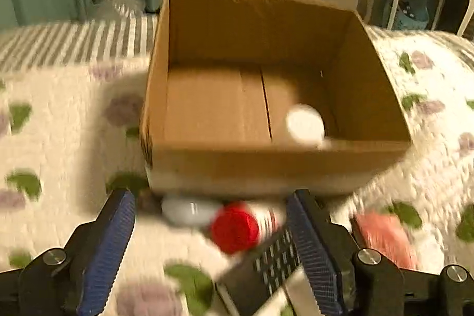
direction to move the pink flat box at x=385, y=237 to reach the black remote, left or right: left
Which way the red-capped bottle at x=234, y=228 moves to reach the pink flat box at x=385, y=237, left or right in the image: right.
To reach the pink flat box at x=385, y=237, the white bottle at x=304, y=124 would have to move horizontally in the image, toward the right.
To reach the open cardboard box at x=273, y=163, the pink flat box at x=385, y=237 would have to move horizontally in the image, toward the left.
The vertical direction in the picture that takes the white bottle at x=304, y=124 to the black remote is down.
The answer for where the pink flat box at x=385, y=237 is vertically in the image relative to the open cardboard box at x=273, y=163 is down.
